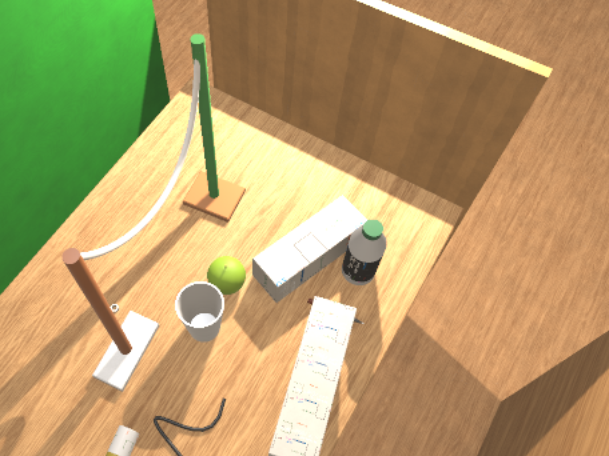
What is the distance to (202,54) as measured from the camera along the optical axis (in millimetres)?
798

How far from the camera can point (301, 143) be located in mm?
1205

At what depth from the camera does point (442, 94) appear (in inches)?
42.86

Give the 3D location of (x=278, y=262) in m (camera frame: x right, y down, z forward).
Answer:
(-0.043, 0.055, 1.004)

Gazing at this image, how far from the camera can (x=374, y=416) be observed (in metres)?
1.720

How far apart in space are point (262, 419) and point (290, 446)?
0.184 m

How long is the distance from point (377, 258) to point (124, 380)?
438 millimetres

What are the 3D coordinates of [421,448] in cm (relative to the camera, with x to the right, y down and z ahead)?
(30.3, 58.3, 169.1)

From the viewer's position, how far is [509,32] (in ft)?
8.030

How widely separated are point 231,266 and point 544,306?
123.2 cm

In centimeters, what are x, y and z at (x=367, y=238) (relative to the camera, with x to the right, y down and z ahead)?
(9.3, 1.5, 95.2)

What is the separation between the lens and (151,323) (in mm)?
994

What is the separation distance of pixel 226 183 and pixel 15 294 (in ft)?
1.369

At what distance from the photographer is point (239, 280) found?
1009 millimetres

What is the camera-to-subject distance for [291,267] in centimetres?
100.1

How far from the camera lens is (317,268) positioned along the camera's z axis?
105.5cm
